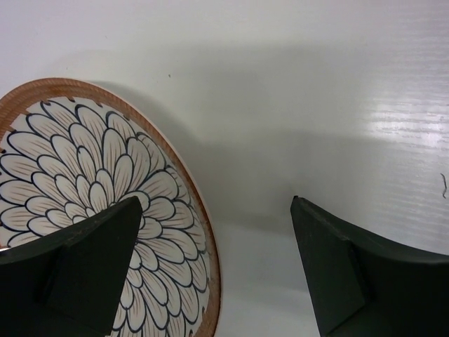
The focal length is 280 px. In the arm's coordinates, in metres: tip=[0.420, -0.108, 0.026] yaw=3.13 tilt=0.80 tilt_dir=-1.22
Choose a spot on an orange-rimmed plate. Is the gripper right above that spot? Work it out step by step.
Orange-rimmed plate: at (84, 168)
Where the gripper would land: (215, 203)
Error right in the picture: about -0.102 m
Error up in the picture: about 0.014 m
Picture right, in the arm's axes = (cos(yaw), sin(yaw)) = (cos(3.13), sin(3.13)) = (-1.000, 0.012)
Picture up, in the arm's axes = (-sin(yaw), cos(yaw)) = (-0.012, -1.000)
Move = error right * picture right + error up * picture up = -0.102 * (-1.000, 0.012) + 0.014 * (-0.012, -1.000) = (0.102, -0.015) m
Goal = tip + move = (0.420, -0.108) + (0.102, -0.015) = (0.522, -0.123) m
Length of the move = sqrt(0.102^2 + (-0.015)^2) = 0.103 m
Lined up (within 0.02 m)? 0.103 >= 0.02, so no
